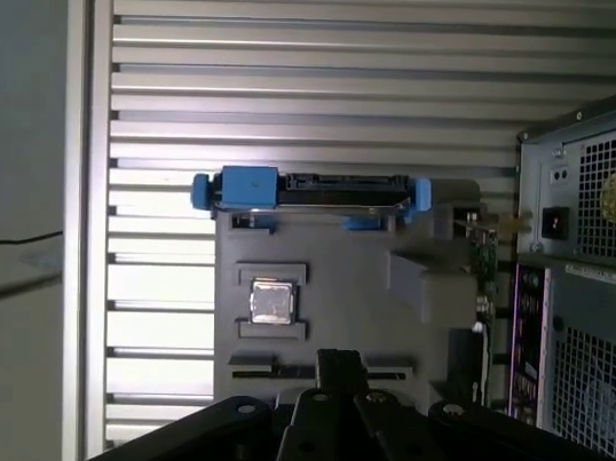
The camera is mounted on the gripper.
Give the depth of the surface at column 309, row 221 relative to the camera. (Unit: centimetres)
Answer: 36.7
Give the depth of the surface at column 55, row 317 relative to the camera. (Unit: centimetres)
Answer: 116.6
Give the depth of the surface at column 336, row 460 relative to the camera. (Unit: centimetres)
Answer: 8.5
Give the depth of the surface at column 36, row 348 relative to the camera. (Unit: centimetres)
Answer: 116.9
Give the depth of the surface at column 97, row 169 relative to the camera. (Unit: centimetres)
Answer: 37.3
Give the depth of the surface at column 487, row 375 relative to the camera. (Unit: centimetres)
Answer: 30.0
